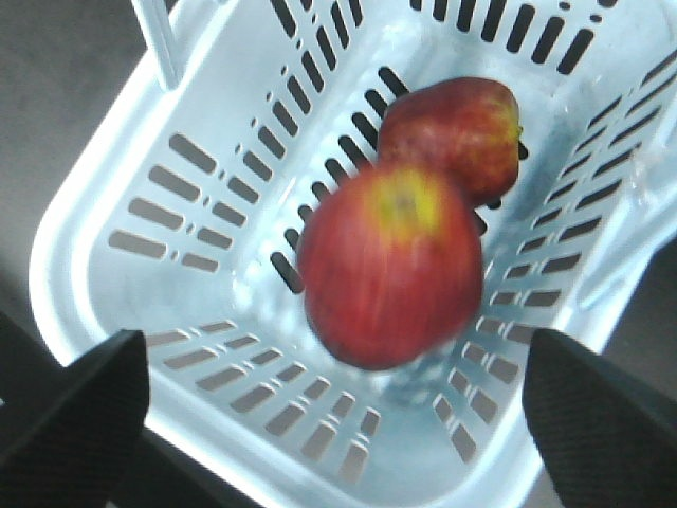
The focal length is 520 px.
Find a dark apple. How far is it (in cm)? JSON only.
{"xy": [388, 261], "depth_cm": 20.1}
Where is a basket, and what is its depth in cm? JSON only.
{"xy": [170, 228], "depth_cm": 24.8}
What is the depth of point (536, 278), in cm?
24.8
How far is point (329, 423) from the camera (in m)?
0.250
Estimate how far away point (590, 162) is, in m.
0.282
